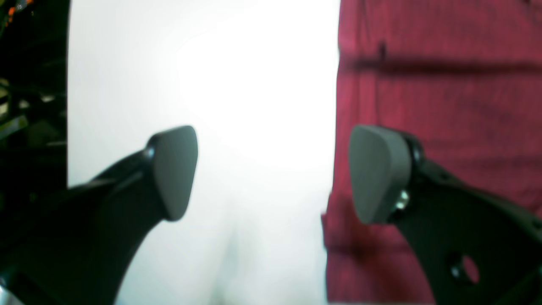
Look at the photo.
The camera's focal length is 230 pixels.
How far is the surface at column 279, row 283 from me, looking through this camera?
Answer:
about 21.8 centimeters
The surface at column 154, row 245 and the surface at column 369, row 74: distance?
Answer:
about 27.8 centimeters
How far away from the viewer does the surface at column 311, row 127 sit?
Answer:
about 22.0 centimeters
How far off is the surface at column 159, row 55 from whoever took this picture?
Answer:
about 25.9 centimeters
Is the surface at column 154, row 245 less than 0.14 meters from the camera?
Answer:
nope
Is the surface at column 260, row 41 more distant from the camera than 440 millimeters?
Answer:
nope
